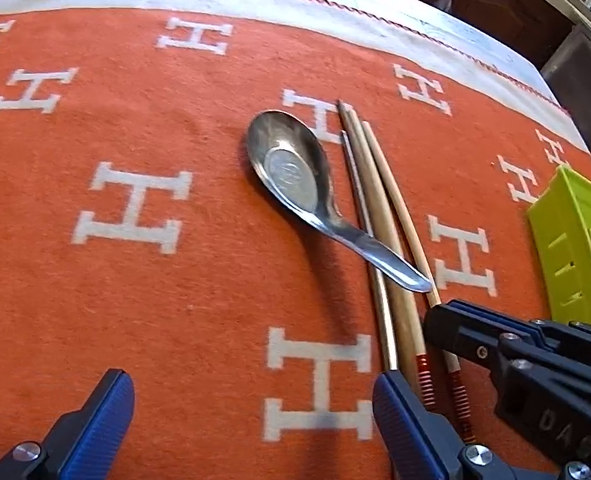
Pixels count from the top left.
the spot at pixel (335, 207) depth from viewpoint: 0.184 m
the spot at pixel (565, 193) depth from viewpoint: 0.206 m
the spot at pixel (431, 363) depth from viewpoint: 0.164 m
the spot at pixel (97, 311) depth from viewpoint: 0.132 m
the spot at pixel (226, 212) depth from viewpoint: 0.170 m
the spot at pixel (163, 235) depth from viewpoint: 0.156 m
